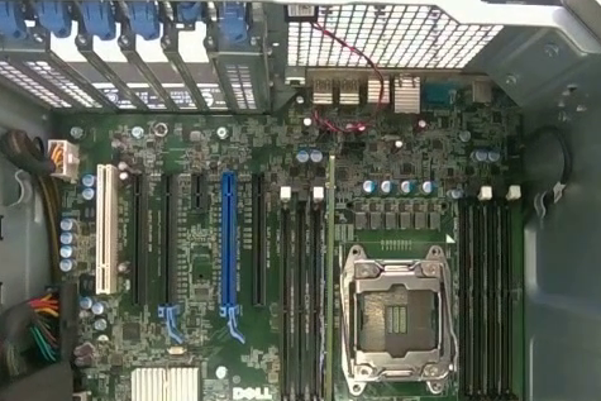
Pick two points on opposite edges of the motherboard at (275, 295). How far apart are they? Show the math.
Actual size ≈ 30.6 cm
Edge pixels: (81, 309), (522, 279)
Size in the image = √((522 − 81)² + (309 − 279)²) = 442 px
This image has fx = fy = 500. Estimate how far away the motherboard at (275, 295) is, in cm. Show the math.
Depth = focal length × actual size / size in the image = 500 × 30.6 / 442 = 34.6 cm
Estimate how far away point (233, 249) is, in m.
0.340
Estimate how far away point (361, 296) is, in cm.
34.5
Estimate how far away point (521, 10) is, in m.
0.218
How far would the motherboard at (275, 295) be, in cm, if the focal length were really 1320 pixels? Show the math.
Depth = focal length × actual size / size in the image = 1320 × 30.6 / 442 = 91.4 cm
